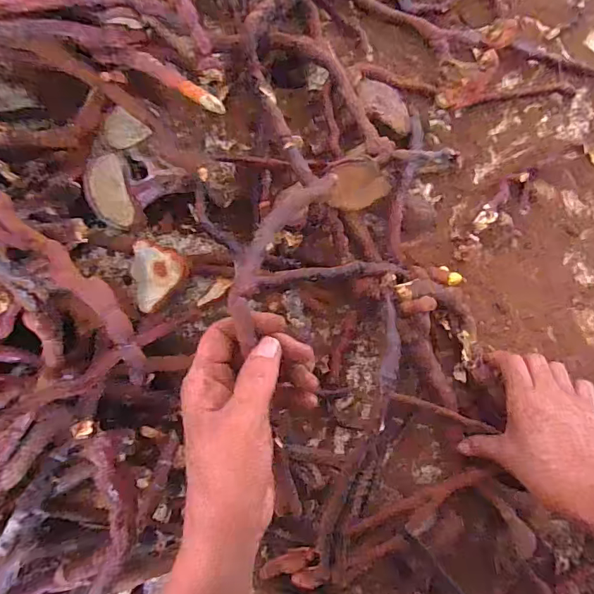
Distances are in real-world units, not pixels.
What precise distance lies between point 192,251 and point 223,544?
0.260 meters

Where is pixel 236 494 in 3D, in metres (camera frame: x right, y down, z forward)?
(-0.031, 0.101, 0.225)

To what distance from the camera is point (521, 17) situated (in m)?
0.469

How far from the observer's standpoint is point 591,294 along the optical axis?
17.97 inches

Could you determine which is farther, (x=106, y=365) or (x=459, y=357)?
(x=459, y=357)

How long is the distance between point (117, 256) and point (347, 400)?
250 millimetres

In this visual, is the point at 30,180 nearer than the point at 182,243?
Yes

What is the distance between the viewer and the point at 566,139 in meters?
0.465

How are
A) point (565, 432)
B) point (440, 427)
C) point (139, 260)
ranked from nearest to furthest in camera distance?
point (565, 432) → point (139, 260) → point (440, 427)

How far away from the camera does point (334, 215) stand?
0.396 meters

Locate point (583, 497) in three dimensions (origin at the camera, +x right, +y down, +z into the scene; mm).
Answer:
(192, 134, 297)

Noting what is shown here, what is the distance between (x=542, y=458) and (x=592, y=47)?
442 millimetres

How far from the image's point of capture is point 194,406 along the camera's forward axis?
9.56 inches

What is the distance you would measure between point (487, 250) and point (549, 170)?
11.2 centimetres

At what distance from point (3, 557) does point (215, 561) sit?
0.171 metres

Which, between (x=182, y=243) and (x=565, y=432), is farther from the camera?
(x=182, y=243)

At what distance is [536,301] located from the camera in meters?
0.448

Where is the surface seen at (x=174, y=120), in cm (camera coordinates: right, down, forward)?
(-11.6, -16.7, 42.0)

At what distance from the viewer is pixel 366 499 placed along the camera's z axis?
39.7 centimetres

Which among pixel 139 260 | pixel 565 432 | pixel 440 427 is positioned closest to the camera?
pixel 565 432

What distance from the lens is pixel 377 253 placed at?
0.409 metres

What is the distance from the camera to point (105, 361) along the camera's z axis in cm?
33.0

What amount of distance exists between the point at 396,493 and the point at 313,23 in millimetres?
455
